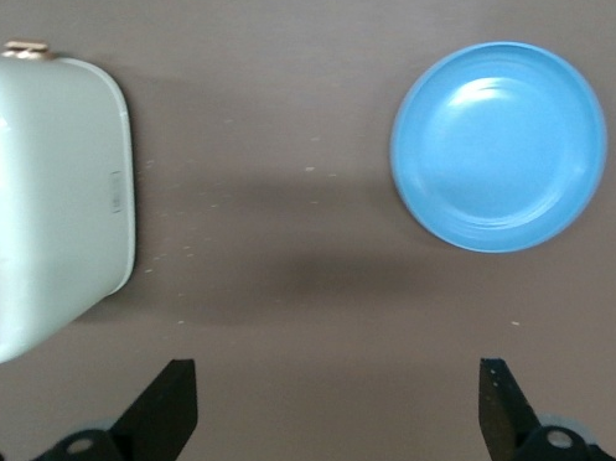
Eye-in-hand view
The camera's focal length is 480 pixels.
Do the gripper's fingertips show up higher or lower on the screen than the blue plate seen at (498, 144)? Lower
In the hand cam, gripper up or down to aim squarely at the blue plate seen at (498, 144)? Up
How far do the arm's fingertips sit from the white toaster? 29.8 cm
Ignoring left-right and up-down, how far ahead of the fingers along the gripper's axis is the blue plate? 30.7 cm
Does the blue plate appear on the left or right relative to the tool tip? Right
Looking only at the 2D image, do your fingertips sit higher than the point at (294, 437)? Yes
